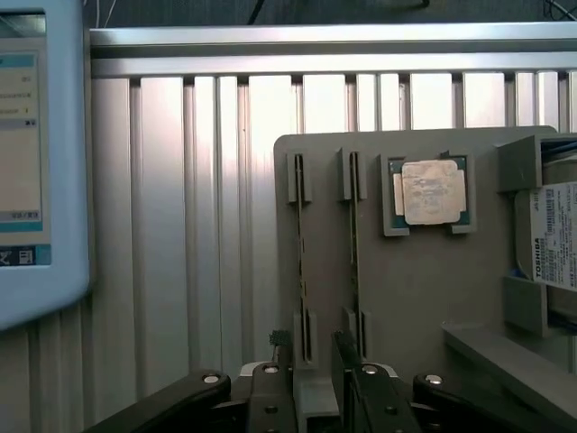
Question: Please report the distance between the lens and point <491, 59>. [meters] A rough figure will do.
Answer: 0.26 m

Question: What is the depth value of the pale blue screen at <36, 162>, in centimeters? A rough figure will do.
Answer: 23 cm

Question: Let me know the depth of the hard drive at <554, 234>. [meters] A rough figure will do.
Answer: 0.21 m

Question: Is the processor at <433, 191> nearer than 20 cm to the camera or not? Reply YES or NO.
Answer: NO

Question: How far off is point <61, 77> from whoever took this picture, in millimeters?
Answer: 226 mm

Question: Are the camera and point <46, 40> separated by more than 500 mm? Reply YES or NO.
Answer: NO

